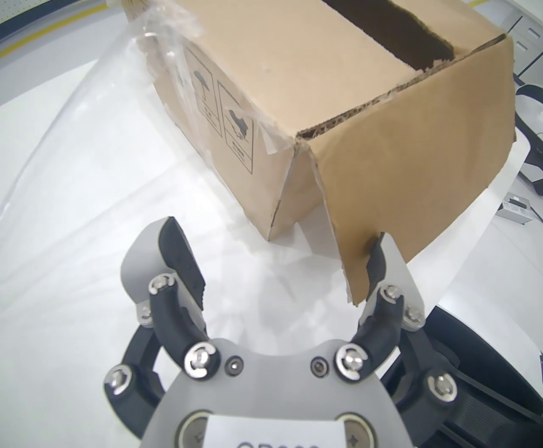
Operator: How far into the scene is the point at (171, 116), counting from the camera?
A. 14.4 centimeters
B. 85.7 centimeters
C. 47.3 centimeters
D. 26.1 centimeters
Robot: D
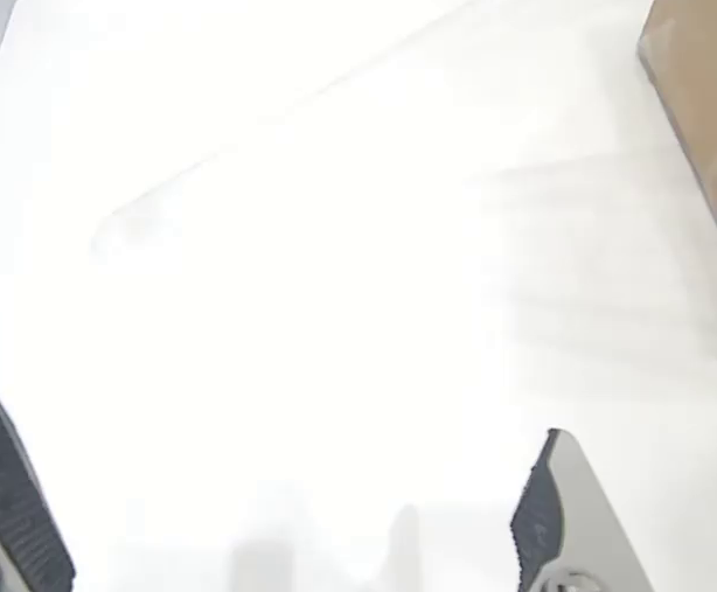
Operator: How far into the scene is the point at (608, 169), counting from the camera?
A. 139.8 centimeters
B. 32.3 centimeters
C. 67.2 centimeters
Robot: B
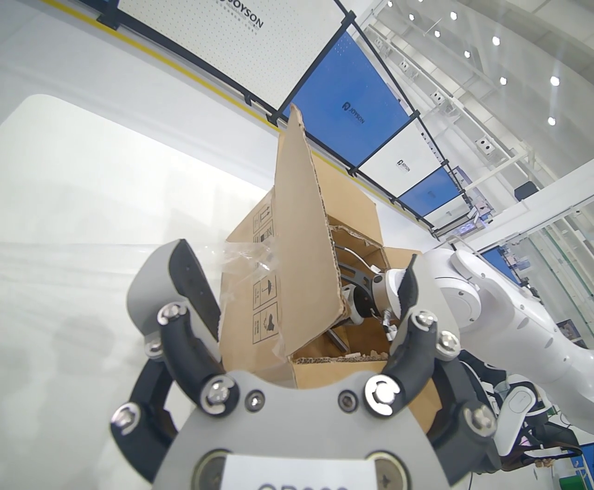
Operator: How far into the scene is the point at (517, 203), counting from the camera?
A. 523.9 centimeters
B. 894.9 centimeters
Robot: A
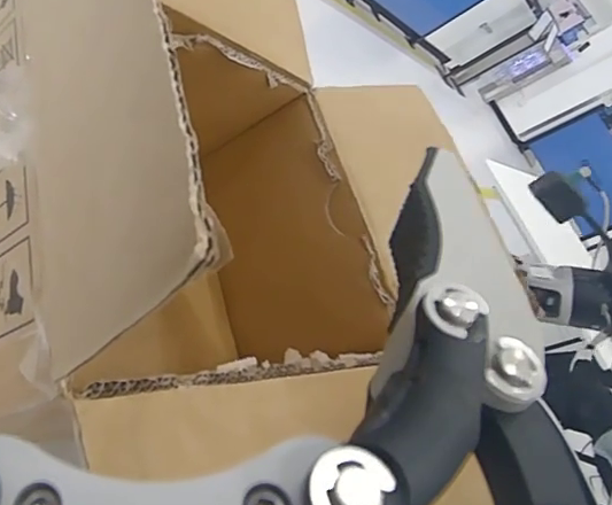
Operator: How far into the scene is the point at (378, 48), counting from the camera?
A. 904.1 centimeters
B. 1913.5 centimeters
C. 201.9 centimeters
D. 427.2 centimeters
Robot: D
